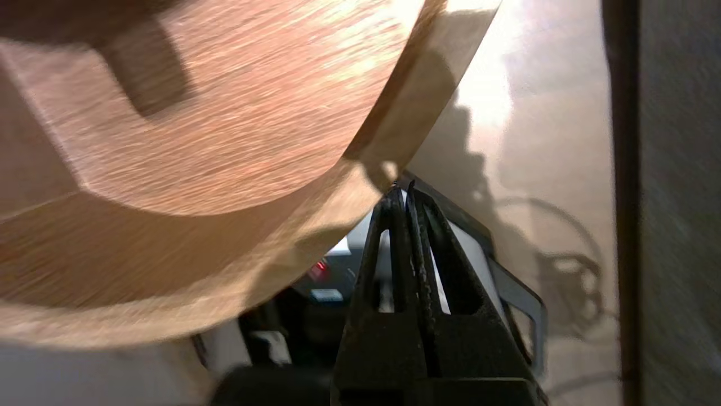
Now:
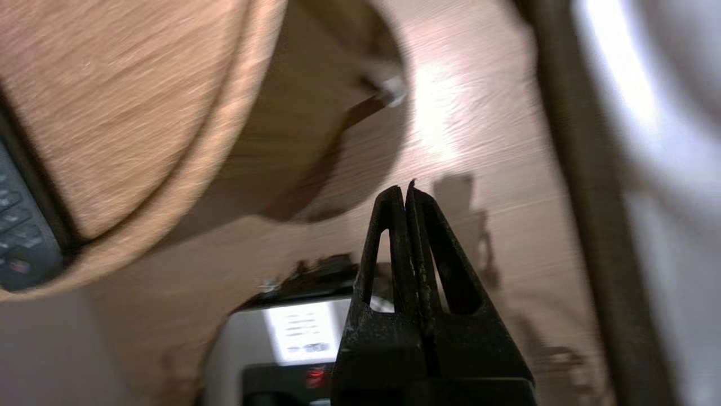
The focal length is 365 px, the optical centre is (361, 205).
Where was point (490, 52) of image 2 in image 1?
out of view
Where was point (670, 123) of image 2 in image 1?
out of view
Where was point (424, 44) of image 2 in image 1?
out of view
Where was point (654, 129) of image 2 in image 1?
out of view
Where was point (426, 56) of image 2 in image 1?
out of view
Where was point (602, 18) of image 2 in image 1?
out of view
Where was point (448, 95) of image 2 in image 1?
out of view
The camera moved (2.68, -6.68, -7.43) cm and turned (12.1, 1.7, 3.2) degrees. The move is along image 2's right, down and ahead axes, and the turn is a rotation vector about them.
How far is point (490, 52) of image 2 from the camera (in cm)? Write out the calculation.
Same point in image 1: out of view, so can't triangulate
Estimated depth ≈ 66.1 cm
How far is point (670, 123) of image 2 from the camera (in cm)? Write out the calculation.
Same point in image 1: out of view, so can't triangulate
Estimated depth ≈ 28.4 cm
